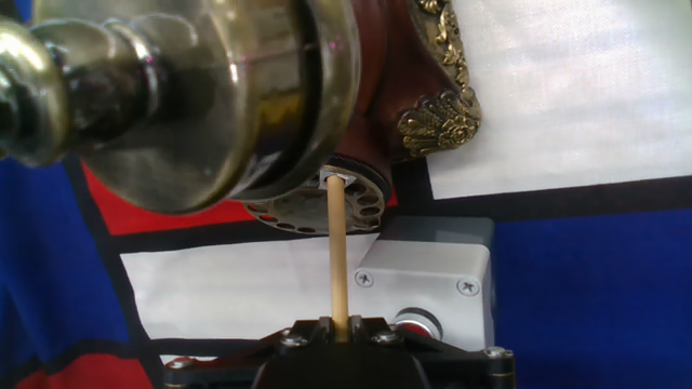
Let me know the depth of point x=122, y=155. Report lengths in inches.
3.4 in
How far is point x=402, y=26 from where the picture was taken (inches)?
10.0 in
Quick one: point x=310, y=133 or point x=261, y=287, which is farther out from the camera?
Point x=261, y=287
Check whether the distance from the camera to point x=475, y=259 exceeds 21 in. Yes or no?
No
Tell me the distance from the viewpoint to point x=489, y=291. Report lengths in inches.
11.4 in
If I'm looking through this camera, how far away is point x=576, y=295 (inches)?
13.0 in
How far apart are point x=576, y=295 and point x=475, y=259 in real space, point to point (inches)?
3.9 in
